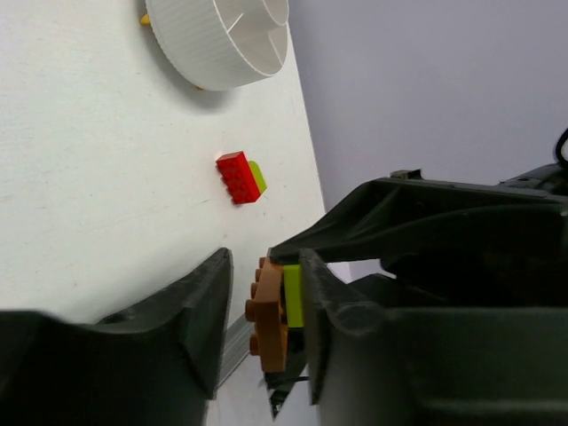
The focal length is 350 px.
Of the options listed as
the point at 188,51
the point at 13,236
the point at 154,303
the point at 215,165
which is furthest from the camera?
the point at 215,165

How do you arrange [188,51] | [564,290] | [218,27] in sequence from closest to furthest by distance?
[564,290] → [218,27] → [188,51]

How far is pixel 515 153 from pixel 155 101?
0.588 metres

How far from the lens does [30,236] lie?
245 millimetres

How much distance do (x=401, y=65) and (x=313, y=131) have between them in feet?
0.684

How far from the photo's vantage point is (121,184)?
1.024 ft

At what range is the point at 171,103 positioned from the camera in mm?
373

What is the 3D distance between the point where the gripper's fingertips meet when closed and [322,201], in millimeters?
582

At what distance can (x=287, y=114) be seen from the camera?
2.016ft

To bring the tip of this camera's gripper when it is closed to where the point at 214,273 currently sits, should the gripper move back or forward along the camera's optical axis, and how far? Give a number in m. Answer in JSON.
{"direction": "back", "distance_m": 0.038}

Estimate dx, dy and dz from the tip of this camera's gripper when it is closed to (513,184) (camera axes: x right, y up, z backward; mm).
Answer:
(137, 35, -43)

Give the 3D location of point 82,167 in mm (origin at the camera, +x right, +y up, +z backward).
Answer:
(-159, 40, -282)

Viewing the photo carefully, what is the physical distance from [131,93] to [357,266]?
61.8 cm

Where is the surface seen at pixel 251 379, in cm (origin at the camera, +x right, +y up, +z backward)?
(-3.4, -21.4, -45.6)

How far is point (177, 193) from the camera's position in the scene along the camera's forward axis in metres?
0.371

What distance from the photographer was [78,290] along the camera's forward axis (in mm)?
271

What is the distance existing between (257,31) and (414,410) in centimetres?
38.2

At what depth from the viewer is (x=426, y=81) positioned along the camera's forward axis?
625 millimetres

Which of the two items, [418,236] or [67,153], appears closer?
[418,236]

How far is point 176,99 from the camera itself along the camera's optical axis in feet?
1.246

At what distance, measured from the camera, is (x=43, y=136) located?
25.7 centimetres

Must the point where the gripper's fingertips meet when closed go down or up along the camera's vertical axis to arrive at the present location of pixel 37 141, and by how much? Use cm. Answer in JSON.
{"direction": "up", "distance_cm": 7.2}

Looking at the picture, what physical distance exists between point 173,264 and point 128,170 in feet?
0.341

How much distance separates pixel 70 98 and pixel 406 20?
22.72 inches

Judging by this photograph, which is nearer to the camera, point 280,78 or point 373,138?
point 280,78

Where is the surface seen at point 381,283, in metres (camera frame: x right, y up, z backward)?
(0.060, -0.039, -0.203)

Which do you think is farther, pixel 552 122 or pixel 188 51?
pixel 552 122
